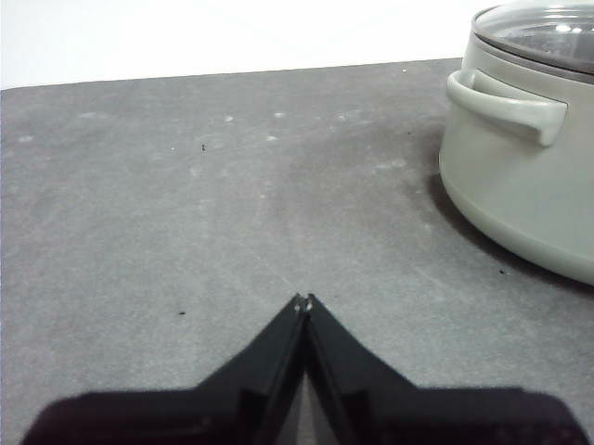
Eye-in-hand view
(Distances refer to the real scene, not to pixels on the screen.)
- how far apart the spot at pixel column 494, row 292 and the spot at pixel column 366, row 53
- 56.7 cm
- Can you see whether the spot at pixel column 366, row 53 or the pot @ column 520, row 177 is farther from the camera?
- the spot at pixel column 366, row 53
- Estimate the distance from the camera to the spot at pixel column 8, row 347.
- 25.4 cm
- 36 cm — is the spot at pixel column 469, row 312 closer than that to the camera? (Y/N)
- Y
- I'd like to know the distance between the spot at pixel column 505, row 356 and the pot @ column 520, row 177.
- 10.7 cm
